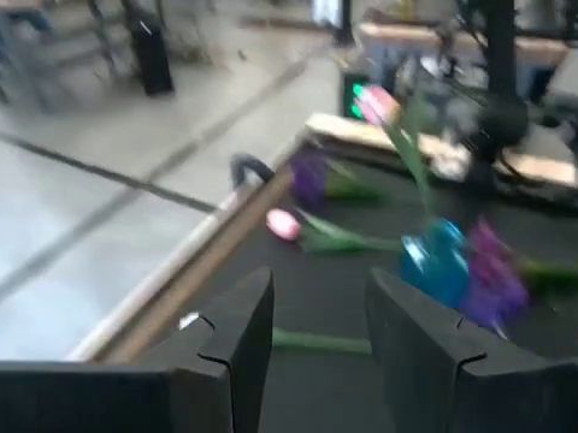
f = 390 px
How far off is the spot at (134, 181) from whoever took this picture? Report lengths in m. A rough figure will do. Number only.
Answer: 2.5
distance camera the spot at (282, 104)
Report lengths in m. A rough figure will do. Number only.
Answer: 3.3
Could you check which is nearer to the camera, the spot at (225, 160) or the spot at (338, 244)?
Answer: spot at (338, 244)
